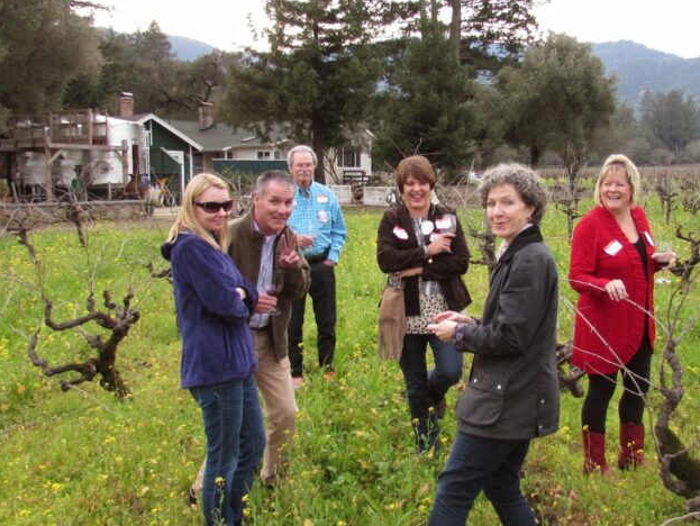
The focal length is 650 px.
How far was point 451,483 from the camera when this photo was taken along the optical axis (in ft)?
8.51

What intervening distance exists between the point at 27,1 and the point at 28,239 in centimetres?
1588

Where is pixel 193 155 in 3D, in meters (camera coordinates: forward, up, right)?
(42.20, 6.77, -9.67)

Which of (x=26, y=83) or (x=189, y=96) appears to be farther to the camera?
(x=189, y=96)

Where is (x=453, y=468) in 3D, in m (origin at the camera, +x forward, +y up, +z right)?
(2.59, -0.81, 0.41)

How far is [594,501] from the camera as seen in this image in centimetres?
357

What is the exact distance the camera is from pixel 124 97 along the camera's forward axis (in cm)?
3833

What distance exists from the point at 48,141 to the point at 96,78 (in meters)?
6.17

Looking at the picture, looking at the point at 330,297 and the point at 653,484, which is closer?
the point at 653,484

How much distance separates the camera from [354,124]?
2734 centimetres

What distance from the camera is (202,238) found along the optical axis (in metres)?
3.14

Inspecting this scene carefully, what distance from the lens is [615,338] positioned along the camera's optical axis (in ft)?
11.7

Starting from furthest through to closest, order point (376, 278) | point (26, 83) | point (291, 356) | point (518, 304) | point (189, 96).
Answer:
1. point (189, 96)
2. point (26, 83)
3. point (376, 278)
4. point (291, 356)
5. point (518, 304)

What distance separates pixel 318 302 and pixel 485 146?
22145 millimetres

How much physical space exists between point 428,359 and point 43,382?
3.56m

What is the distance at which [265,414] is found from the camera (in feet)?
13.1

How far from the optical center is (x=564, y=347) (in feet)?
15.9

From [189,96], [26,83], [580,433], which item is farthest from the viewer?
[189,96]

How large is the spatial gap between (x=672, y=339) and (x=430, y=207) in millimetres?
1643

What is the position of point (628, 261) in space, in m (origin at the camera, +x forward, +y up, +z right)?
(3.54, 0.01, 1.57)

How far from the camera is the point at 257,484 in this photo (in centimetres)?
386

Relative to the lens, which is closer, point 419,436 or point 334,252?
point 419,436

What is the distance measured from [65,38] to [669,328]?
83.5 feet
